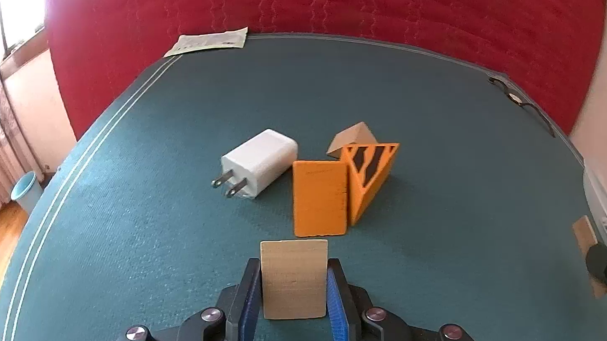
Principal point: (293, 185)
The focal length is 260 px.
**Express the location of the white charger relative to the camera as a 3D vector in centimetres, with the axes being x right, y down, z forward.**
(-2.7, -1.9, 15.0)

